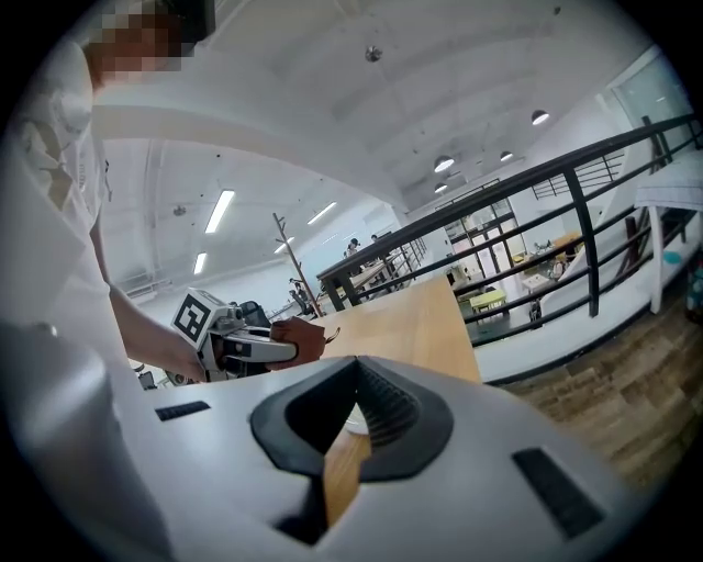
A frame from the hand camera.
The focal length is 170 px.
**Question:** Has the spot at pixel (449, 268) got more than 11 m of space between it and the camera?
**Answer:** No.

**Question:** How much farther than the spot at pixel (382, 418) is the spot at pixel (356, 296) from the camera? (Unit: m) Answer in a sentence.
**Answer:** Taking the spot at pixel (382, 418) as the reference, the spot at pixel (356, 296) is farther away by 1.0 m.

**Question:** What is the distance between the camera and the spot at pixel (326, 160)? (Unit: m) Answer in a sentence.
**Answer:** The spot at pixel (326, 160) appears at a camera distance of 1.7 m.

**Question:** Give me the depth of the spot at pixel (296, 338). (Unit: m) Answer in a sentence.
**Answer:** The camera's distance to the spot at pixel (296, 338) comes out to 0.2 m.

**Question:** Find the distance between the spot at pixel (458, 231) and the spot at pixel (296, 338). (Unit: m) Answer in a sentence.
**Answer:** The spot at pixel (458, 231) and the spot at pixel (296, 338) are 8.2 m apart.

**Question:** the depth at the spot at pixel (263, 315)? (Unit: m) Answer in a sentence.
**Answer:** The z-distance from the camera to the spot at pixel (263, 315) is 2.2 m.

**Question:** Distance of the spot at pixel (458, 231) from the lens? (Unit: m) Answer in a sentence.
**Answer:** The camera is separated from the spot at pixel (458, 231) by 6.5 m.

